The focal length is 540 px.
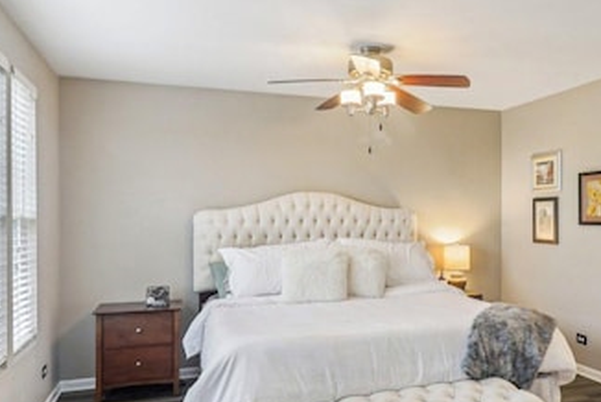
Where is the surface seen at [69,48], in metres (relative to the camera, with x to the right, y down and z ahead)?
(-1.55, -1.04, 4.22)

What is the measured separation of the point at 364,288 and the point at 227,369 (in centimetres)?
168

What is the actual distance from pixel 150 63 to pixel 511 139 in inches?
140

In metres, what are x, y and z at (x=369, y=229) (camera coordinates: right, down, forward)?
(0.70, 0.28, 5.26)

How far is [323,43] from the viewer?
3759mm

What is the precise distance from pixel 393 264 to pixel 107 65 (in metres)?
2.77

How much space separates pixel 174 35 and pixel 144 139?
1.50 metres

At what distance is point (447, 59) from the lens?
4026 millimetres

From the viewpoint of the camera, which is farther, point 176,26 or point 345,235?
point 345,235

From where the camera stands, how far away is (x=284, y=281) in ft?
13.9

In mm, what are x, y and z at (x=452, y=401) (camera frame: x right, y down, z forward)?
(789, 1035, 2671)

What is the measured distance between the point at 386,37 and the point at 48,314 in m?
3.28

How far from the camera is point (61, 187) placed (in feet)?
16.3

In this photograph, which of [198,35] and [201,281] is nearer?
[198,35]

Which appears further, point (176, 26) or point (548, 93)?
point (548, 93)

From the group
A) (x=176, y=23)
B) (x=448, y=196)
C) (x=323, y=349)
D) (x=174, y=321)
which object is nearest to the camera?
(x=323, y=349)

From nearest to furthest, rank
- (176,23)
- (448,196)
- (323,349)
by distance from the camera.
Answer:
(323,349) < (176,23) < (448,196)

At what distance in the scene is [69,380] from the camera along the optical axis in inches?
192

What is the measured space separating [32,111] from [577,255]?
4.45m

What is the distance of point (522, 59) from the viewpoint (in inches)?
155

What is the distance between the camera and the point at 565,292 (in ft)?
15.4

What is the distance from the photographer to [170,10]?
3376mm

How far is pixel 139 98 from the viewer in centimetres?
514
